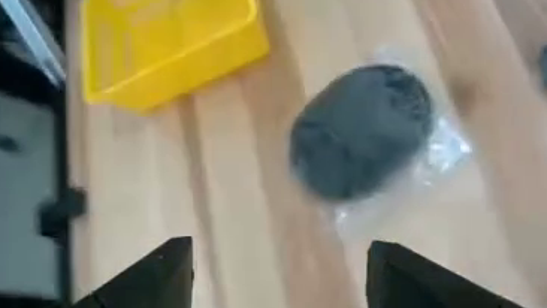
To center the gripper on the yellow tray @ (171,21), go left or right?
It's left for the yellow tray.
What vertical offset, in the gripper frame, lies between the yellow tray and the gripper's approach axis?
You need 3.1 centimetres up.
